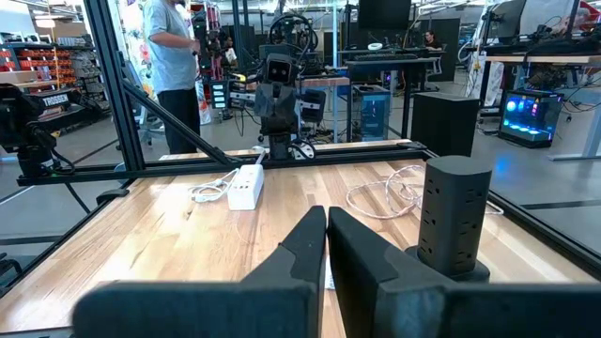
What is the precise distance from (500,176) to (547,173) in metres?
0.38

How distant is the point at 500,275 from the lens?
0.37m

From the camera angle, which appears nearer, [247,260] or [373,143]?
[247,260]

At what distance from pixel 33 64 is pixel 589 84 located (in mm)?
6465

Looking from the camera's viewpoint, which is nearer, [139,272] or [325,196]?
[139,272]

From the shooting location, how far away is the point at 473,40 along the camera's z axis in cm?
376.8

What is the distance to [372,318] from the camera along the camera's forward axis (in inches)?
2.46

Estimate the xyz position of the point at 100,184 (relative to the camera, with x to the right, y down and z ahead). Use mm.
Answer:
(-496, 45, 753)

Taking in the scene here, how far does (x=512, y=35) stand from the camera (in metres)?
3.42

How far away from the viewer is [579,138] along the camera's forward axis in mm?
3057

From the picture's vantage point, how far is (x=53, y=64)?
14.379 ft

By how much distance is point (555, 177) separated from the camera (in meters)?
2.29

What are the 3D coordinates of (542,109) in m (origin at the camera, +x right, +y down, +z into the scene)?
(2.308, -0.542, 2.857)

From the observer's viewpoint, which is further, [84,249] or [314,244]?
[84,249]

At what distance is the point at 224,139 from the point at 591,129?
3379 mm

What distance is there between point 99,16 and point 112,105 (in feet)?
0.60

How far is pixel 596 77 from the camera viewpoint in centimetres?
289.8
